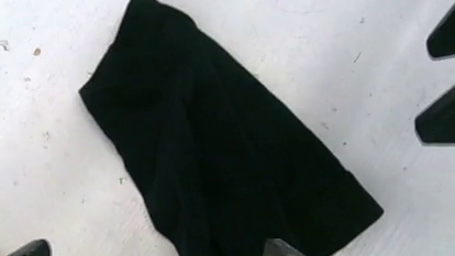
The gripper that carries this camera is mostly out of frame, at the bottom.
Can you tell me the distance from the gripper's fingers to the black cloth seen at <230, 173>?
A: 28.9 cm
B: 15.8 cm
B: 15.8 cm
